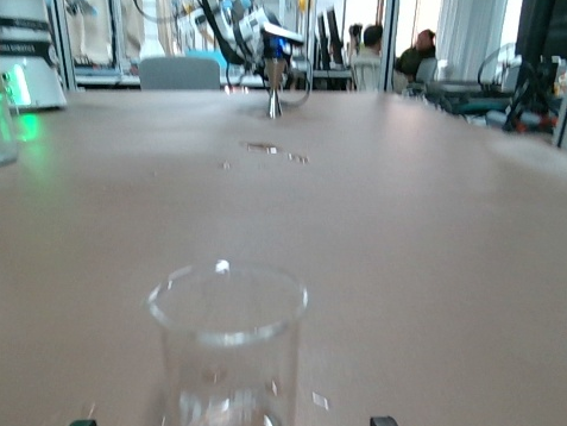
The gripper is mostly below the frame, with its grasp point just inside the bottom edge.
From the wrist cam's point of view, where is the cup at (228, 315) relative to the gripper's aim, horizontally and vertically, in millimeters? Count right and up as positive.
-9, 17
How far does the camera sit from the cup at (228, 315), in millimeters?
250
